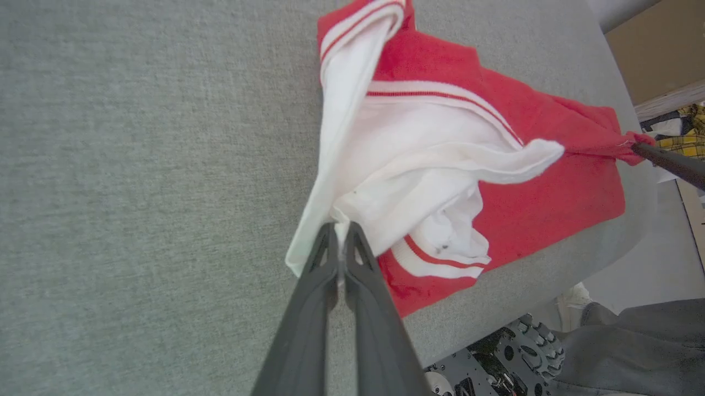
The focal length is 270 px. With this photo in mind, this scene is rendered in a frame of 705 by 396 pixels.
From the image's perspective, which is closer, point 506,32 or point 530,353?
point 506,32

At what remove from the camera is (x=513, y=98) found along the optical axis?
0.677ft

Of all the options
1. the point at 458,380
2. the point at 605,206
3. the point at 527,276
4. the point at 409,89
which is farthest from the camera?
the point at 458,380

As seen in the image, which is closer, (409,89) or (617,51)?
(409,89)

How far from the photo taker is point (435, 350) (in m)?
0.180

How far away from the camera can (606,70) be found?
353 millimetres

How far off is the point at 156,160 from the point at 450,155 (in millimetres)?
128

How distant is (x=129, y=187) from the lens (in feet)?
0.361

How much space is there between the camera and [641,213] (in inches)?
14.08

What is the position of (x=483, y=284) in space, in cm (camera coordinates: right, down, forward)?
(10.0, 7.1, 20.2)

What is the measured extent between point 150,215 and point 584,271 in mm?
377

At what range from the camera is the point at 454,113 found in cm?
14.4

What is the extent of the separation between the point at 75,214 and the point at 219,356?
83mm

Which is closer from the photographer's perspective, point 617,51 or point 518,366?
point 518,366

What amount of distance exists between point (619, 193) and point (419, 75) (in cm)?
32.5

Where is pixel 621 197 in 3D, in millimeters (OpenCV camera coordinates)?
(319, 9, 307)

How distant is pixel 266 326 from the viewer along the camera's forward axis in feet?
0.424

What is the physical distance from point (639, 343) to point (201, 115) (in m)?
0.699

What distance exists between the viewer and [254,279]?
0.420 ft

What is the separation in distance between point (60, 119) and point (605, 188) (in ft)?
1.436

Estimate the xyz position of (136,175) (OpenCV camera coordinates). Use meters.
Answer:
(-0.089, -0.006, 0.111)

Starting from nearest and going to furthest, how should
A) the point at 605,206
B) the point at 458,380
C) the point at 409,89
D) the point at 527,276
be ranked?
1. the point at 409,89
2. the point at 527,276
3. the point at 605,206
4. the point at 458,380

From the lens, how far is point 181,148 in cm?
11.9
